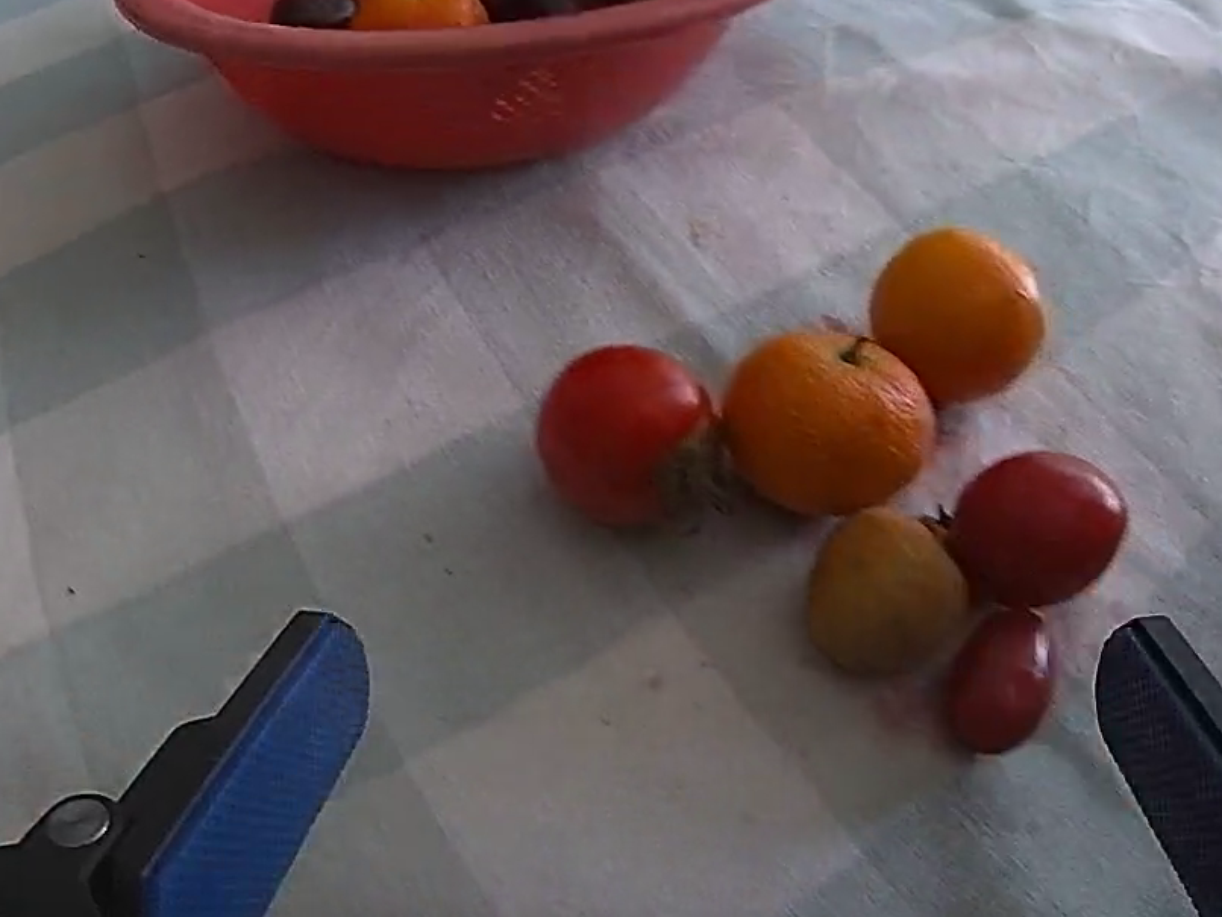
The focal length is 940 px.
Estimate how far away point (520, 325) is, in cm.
19.8
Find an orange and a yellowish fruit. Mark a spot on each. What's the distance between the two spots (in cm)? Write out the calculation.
Orange: pixel (960, 316), depth ≈ 17.9 cm
Yellowish fruit: pixel (889, 591), depth ≈ 14.9 cm
Offset in the image plane ≈ 5.0 cm
Depth offset = 17.9 - 14.9 = 3.0 cm
Total distance = √(offset in the image plane² + depth offset²) = √(5.0² + 3.0²) = 5.8 cm
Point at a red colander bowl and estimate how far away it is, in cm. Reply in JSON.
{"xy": [472, 103], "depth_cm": 18.9}
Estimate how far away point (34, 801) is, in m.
0.115
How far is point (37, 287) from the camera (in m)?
0.185
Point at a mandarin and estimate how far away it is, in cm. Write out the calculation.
Position in the image: (828, 422)
Edges: (752, 349), (898, 495)
Apparent size = √((898 - 752)² + (495 - 349)²) = 206 px
Actual size ≈ 3.6 cm
Distance from the camera = focal length · actual size / apparent size = 940 · 3.6 / 206 = 16.4 cm
